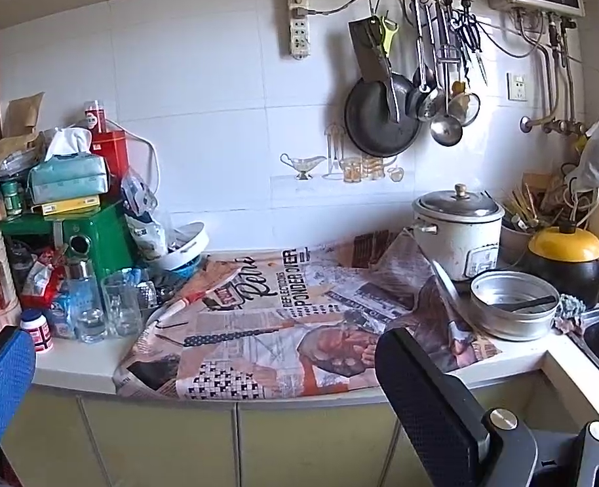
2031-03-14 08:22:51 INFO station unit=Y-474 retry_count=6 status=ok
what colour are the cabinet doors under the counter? pale yellow-green
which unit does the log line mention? the log line mentions unit Y-474.
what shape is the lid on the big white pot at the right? round
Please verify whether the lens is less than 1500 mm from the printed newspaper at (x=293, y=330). Yep.
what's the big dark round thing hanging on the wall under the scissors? a frying pan
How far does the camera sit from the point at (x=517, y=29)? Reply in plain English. Close to 1007 mm.
